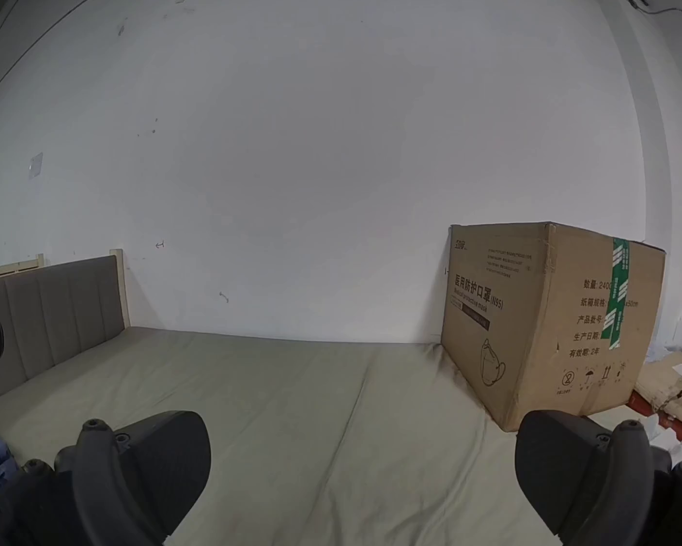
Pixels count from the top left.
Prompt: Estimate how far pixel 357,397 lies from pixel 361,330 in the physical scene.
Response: ~430 millimetres

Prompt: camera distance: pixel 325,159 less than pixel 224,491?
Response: no

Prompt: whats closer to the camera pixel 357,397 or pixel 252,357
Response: pixel 357,397

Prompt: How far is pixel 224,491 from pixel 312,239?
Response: ~892 millimetres

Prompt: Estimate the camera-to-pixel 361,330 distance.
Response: ~1118 millimetres

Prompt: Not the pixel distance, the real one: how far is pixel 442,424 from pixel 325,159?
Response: ~985 millimetres

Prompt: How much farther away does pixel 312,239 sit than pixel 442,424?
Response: ~513 millimetres

